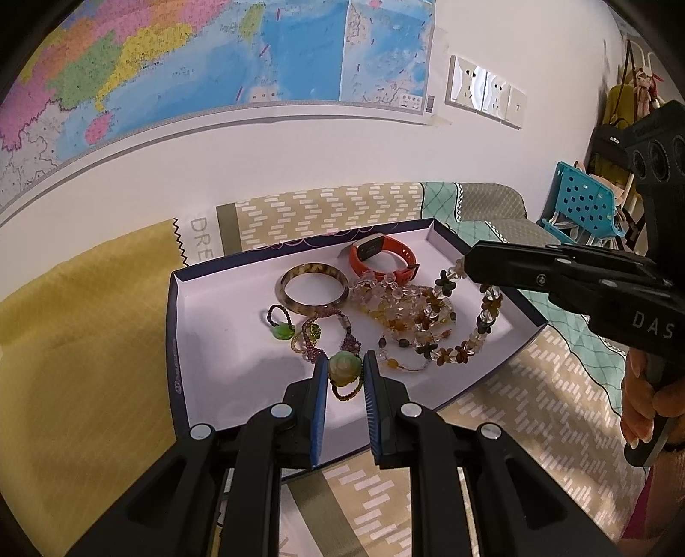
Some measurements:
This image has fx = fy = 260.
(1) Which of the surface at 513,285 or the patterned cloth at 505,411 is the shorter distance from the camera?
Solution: the surface at 513,285
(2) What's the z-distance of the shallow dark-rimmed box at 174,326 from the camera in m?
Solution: about 0.169 metres
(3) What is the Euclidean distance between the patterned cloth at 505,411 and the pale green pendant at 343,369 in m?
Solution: about 0.146 metres
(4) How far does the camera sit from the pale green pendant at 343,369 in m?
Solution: about 0.119 metres
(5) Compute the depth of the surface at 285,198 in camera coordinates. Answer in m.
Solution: about 0.289 metres
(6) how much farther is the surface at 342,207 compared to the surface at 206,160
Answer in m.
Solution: about 0.095 metres
